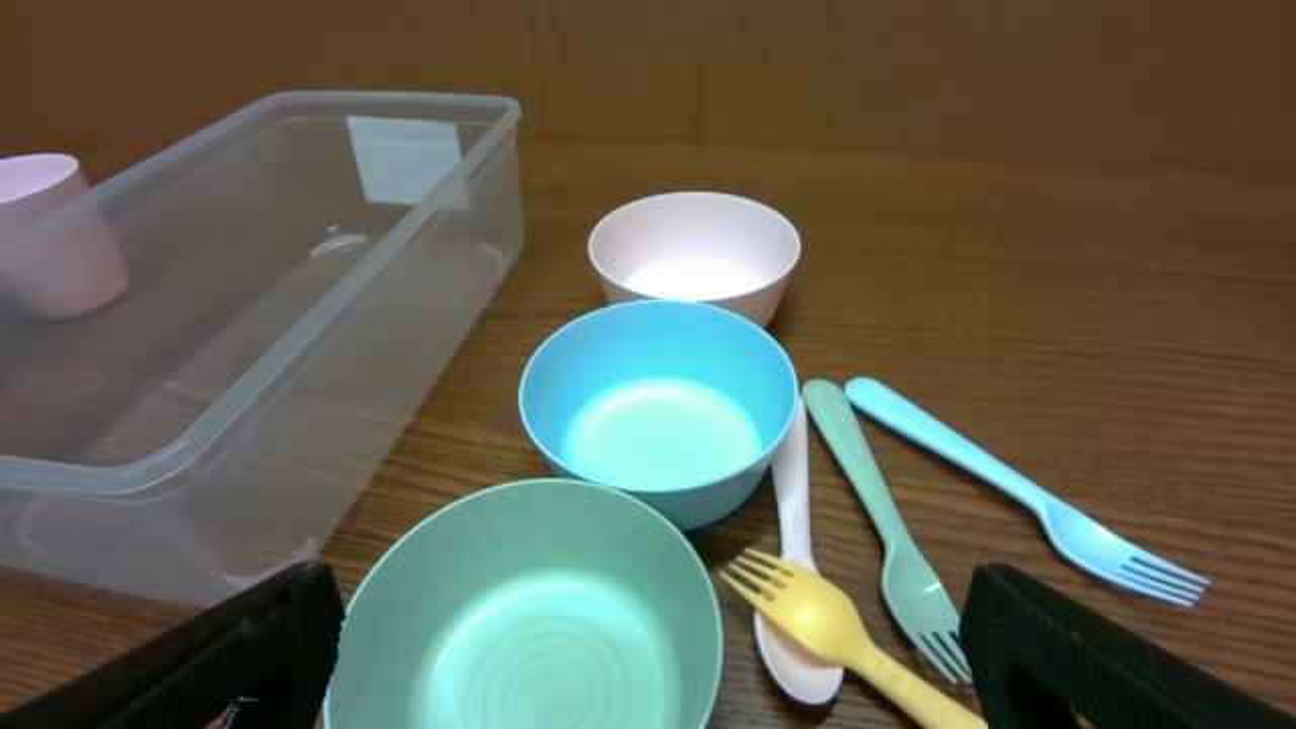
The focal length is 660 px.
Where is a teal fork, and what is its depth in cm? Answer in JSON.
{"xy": [916, 596], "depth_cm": 24.2}
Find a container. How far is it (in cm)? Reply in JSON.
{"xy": [254, 426], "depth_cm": 21.0}
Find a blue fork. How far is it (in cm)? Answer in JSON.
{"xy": [1104, 555], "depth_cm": 25.3}
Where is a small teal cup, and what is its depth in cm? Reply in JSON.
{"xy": [659, 381], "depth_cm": 34.4}
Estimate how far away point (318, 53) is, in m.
0.62
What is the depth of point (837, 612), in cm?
23.1
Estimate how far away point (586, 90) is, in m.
0.59
